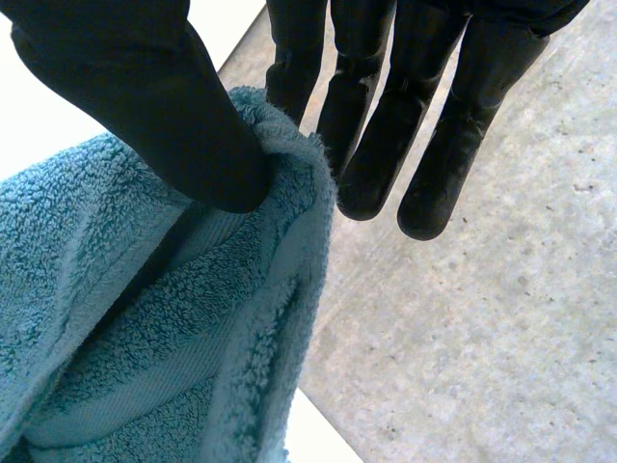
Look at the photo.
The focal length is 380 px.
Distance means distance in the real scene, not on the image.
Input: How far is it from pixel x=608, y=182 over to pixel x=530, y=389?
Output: 331 mm
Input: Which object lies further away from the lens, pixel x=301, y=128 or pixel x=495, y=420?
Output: Pixel x=301, y=128
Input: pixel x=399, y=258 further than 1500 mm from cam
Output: Nope
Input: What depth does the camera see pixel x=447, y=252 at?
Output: 642 mm
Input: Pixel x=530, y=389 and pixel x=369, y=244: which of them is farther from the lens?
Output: Pixel x=369, y=244
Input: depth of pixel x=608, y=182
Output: 562 mm
